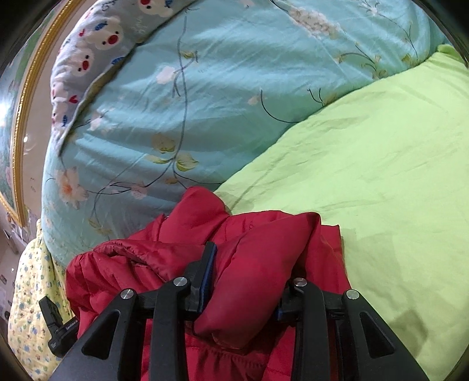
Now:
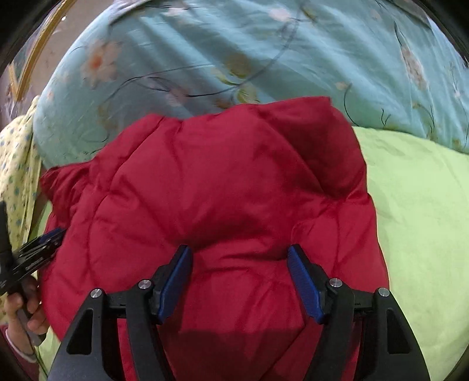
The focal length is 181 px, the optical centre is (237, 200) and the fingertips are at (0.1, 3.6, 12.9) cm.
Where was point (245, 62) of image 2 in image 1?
[165, 137]
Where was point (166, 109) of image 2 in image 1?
[137, 203]
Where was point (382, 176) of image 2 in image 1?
[339, 161]
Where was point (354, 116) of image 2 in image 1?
[286, 117]
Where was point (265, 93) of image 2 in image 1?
[196, 151]
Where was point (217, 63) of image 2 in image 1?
[148, 150]
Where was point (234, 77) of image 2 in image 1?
[166, 153]
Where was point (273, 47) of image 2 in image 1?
[178, 109]
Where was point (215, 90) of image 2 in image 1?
[160, 173]
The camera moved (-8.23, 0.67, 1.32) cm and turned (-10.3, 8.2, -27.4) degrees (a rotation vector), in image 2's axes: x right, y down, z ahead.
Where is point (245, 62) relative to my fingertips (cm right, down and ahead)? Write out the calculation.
In image 1: (165, 137)
Lens distortion: too large to triangulate
Depth ≈ 18.9 cm
Right of the camera ≈ 1.1 cm
Down from the camera ≈ -18.4 cm
Offset = (right, down, depth) − fingertips = (1.1, -18.4, 18.9) − (0.1, 3.6, 12.9) = (1.0, -22.0, 6.0) cm
Between the fingers? no
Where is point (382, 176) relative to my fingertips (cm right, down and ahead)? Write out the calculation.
In image 1: (339, 161)
Lens distortion: too large to triangulate
Depth ≈ 17.6 cm
Right of the camera ≈ 18.7 cm
Down from the camera ≈ -3.1 cm
Offset = (right, down, depth) − fingertips = (18.7, -3.1, 17.6) − (0.1, 3.6, 12.9) = (18.6, -6.7, 4.7) cm
Between the fingers? no
